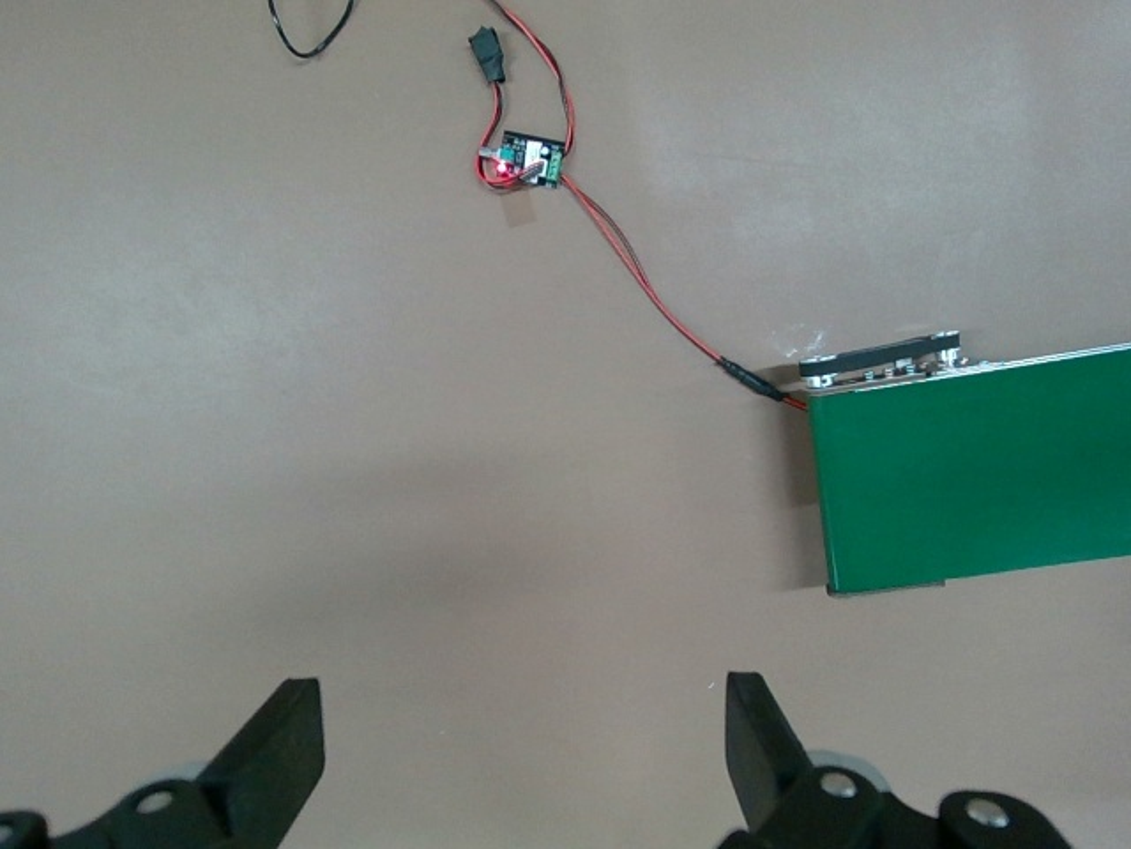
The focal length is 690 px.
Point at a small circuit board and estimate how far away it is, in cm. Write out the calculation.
Location: (520, 151)
Edge pixels: (498, 153), (560, 166)
Size in the image = √((560 − 498)² + (166 − 153)²) = 63 px
Physical size ≈ 4.9 cm
Distance from the camera = focal length × physical size ÷ size in the image = 690 × 4.9 ÷ 63 = 53.7 cm
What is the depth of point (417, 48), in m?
0.529
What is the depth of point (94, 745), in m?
0.657
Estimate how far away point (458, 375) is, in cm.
57.0
